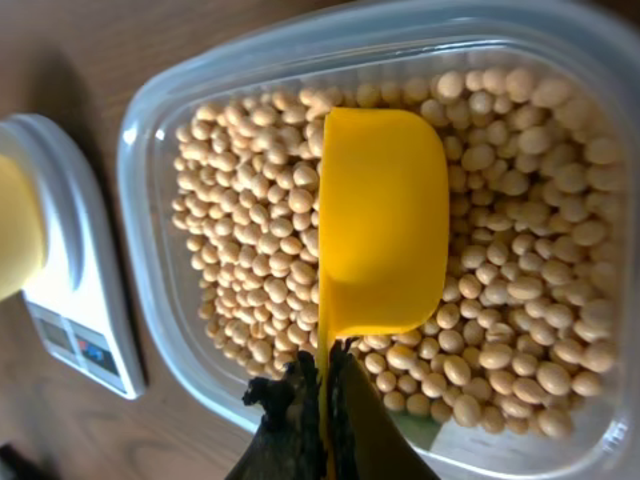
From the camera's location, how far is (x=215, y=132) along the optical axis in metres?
0.143

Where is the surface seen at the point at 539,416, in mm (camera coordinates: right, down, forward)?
(52, 42, 103)

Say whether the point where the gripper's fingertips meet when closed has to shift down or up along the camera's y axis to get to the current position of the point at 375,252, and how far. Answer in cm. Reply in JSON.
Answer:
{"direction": "up", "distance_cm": 3.1}

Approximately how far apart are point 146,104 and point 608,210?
12.9 cm

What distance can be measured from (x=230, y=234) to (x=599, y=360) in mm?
114

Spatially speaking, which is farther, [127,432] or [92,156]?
[127,432]

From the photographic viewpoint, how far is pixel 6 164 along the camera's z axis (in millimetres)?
281

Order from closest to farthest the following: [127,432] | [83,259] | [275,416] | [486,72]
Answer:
[275,416] < [486,72] < [83,259] < [127,432]

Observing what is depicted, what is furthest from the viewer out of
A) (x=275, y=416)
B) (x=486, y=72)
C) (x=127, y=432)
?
(x=127, y=432)

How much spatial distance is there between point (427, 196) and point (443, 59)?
0.031m

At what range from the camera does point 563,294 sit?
104 mm

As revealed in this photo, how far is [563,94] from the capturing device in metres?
0.090

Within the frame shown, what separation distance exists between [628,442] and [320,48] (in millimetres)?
102

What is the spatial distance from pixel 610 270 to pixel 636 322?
0.46 inches

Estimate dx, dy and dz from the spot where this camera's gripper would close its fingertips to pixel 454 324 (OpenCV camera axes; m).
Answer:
(0.039, -0.011, 0.026)

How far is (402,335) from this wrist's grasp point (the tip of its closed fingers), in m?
0.042

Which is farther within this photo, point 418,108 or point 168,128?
point 168,128

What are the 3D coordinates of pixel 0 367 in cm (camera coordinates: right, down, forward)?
(-45.2, 18.0, 59.7)

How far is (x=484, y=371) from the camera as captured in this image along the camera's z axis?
0.116m

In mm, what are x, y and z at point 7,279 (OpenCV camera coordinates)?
(-203, 25, 274)

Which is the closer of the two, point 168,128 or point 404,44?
point 404,44

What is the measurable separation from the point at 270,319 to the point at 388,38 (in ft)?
0.327

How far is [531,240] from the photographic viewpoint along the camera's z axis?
0.362 feet

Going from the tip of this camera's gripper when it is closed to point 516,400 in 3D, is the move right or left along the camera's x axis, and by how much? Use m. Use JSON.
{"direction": "right", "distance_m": 0.051}

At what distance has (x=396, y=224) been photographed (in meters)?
0.099

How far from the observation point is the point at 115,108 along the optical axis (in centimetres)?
27.1

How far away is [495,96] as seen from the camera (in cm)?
10.3
